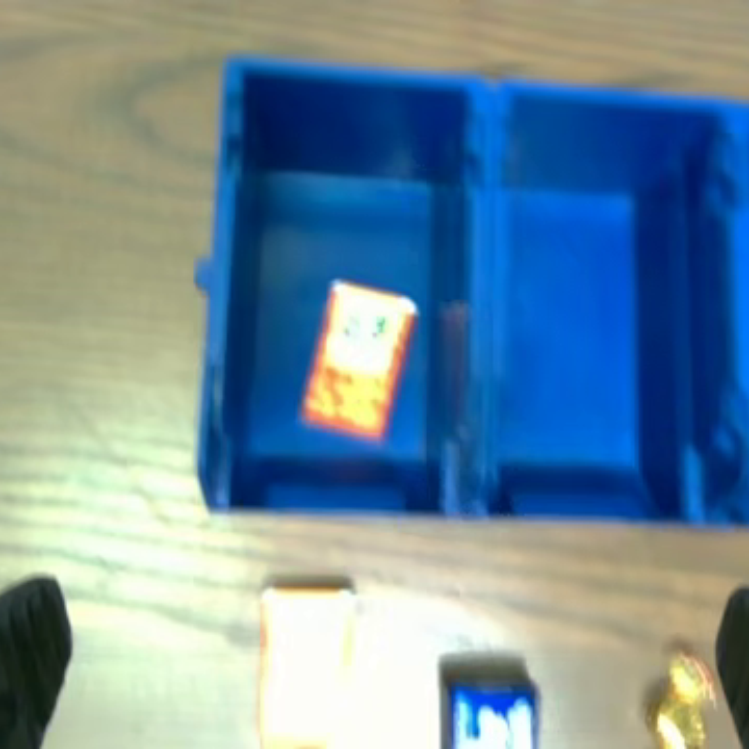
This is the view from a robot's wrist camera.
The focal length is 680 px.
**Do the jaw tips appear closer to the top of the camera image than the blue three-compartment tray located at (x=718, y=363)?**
No.

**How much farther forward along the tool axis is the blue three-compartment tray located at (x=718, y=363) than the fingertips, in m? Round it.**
0.17 m.

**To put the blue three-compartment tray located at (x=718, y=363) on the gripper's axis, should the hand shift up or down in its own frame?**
Down.

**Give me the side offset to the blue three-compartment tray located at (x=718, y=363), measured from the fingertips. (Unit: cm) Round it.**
12 cm to the right.

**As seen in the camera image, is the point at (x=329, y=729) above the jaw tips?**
No.

